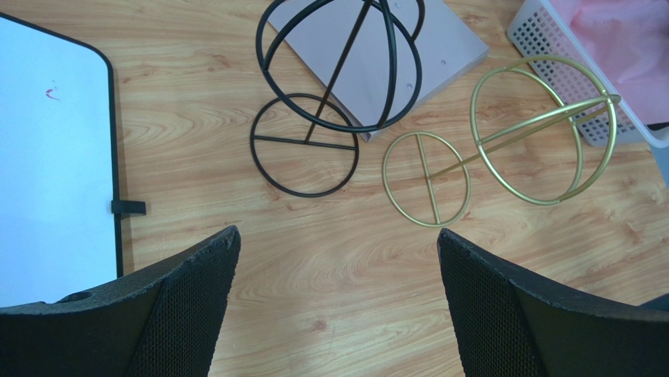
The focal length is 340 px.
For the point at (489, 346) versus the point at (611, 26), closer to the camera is the point at (489, 346).
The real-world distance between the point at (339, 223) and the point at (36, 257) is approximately 29.4 centimetres.
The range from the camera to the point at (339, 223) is 43.2 centimetres.
